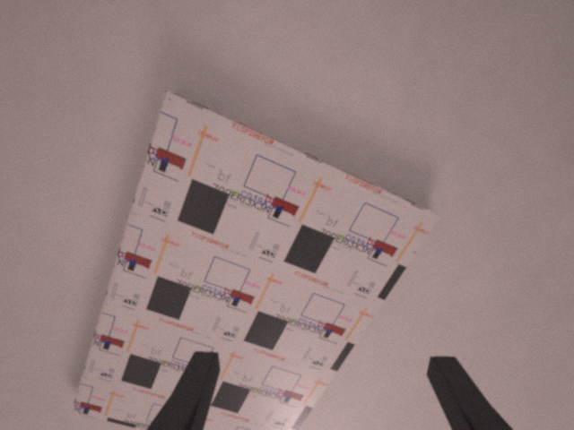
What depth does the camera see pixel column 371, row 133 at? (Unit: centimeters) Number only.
15.2
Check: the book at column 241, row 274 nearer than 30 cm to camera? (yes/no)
Yes.
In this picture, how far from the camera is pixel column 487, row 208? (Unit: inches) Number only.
6.6
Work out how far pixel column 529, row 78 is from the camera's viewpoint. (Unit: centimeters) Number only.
14.5
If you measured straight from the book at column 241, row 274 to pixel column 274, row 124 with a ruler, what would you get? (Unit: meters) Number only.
0.083
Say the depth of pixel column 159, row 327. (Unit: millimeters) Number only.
177
